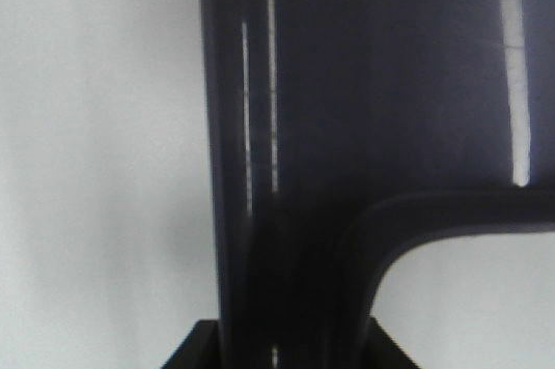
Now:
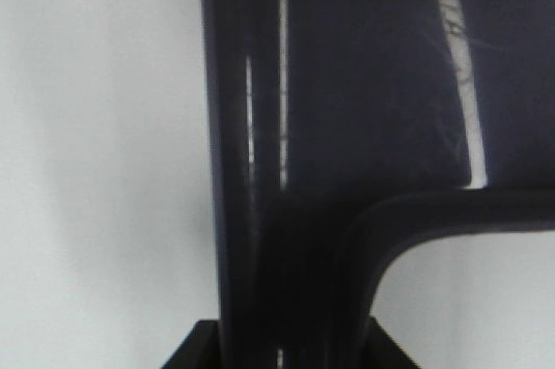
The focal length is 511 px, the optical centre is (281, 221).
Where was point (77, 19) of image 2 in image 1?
[82, 75]
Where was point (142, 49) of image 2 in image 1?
[145, 105]
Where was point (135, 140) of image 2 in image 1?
[134, 189]
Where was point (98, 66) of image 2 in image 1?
[101, 120]
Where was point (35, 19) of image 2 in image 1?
[41, 74]
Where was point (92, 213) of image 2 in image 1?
[87, 259]
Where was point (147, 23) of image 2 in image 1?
[151, 81]
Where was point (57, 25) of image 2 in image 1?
[62, 80]
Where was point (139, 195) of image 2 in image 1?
[135, 241]
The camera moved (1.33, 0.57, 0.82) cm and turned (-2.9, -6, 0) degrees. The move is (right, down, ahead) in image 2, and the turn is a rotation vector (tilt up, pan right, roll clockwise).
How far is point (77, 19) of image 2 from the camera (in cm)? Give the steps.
Same point in image 1: (82, 75)
Lens distortion: small
Without the rotation = (82, 75) rotated by (2.9, 6, 0) degrees = (139, 52)
Disparity in x = 139 - 77 = 62 px
Pixels from centre = 139 - 281 = -142 px
Depth = (focal length * move right - pixels from centre * move ahead) / disparity = (511 * 1.33 - (-142) * 0.82) / 62 = (679.63 - (-116.44)) / 62 = 796.07 / 62 = 12.8 cm
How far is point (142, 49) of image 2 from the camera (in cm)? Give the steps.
Same point in image 1: (145, 105)
Lens distortion: small
Without the rotation = (145, 105) rotated by (2.9, 6, 0) degrees = (200, 80)
Disparity in x = 200 - 142 = 58 px
Pixels from centre = 200 - 281 = -81 px
Depth = (focal length * move right - pixels from centre * move ahead) / disparity = (511 * 1.33 - (-81) * 0.82) / 58 = (679.63 - (-66.42)) / 58 = 746.05 / 58 = 12.9 cm
